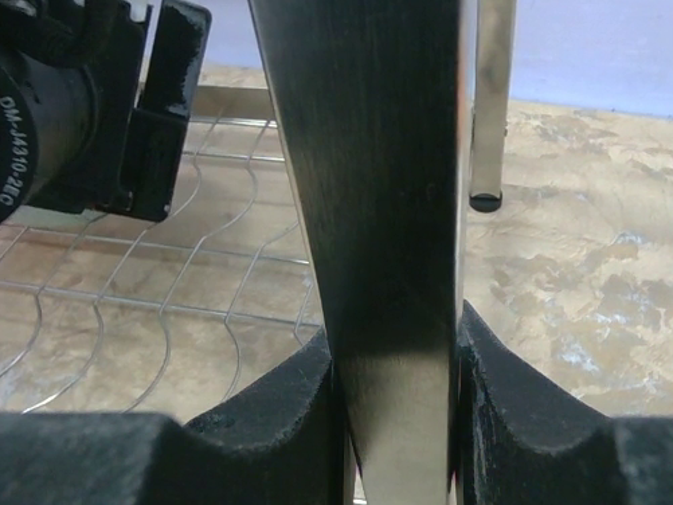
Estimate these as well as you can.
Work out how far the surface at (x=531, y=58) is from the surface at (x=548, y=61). roughly 15 mm
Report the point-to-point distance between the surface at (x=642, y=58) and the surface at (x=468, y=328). My estimate is 429 mm.
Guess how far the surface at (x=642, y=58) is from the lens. Close to 442 mm.
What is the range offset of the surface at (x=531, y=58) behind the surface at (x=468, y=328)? Close to 364 mm.
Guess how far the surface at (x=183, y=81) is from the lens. Looks like 259 mm.
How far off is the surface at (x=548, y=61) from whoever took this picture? Looks like 476 mm.
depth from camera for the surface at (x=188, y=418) Somewhere near 327 mm.
